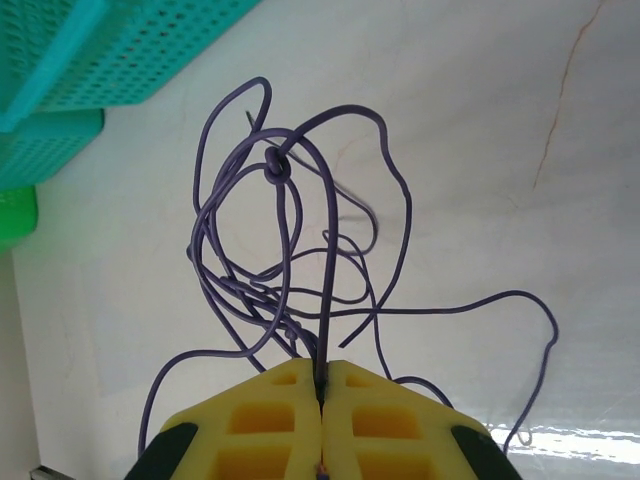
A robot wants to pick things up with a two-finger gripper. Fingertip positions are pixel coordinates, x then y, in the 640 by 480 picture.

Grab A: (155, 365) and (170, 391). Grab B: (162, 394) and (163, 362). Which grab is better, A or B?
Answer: A

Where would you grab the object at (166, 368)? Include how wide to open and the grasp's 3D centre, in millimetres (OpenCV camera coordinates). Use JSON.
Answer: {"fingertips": [[167, 351], [178, 379]], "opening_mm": 28, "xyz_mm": [-130, 112, 350]}

